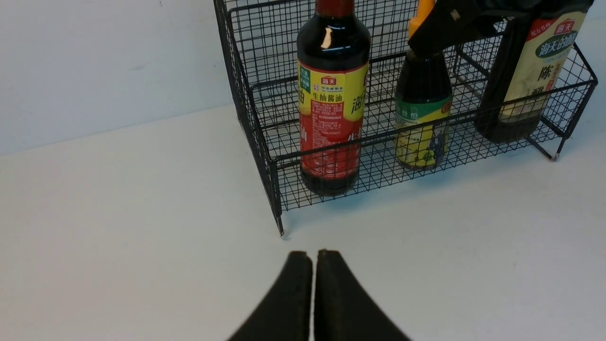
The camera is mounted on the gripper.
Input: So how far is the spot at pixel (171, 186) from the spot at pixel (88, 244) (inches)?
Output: Around 4.4 in.
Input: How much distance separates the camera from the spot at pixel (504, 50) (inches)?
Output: That's 16.9 in.
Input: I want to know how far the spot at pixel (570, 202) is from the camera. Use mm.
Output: Its depth is about 501 mm.
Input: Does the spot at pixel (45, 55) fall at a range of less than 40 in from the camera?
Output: yep
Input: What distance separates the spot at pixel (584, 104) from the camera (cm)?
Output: Depth: 50.3 cm.
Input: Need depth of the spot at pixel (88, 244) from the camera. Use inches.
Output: About 18.5 in.
